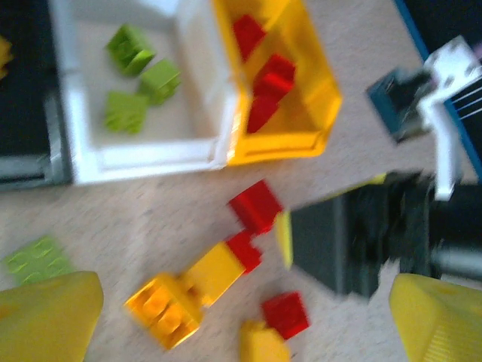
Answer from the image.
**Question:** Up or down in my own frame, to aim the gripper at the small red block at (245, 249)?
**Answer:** down

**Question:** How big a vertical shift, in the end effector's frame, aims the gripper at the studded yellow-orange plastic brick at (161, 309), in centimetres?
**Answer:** down 10.3 centimeters

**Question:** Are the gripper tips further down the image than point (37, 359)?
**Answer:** nope

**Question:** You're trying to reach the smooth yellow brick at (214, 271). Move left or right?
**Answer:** left

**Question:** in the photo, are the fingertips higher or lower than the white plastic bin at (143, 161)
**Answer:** lower

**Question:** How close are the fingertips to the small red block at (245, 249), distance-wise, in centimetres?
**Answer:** about 15.4 centimeters

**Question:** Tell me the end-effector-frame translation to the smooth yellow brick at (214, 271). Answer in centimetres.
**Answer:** left 2.4 centimeters / down 9.4 centimeters / forward 10.3 centimeters

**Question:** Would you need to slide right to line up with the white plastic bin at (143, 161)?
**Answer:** nope

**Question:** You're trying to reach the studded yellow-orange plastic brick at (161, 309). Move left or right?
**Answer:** left

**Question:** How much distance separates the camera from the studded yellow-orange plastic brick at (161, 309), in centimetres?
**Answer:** about 20.7 centimeters

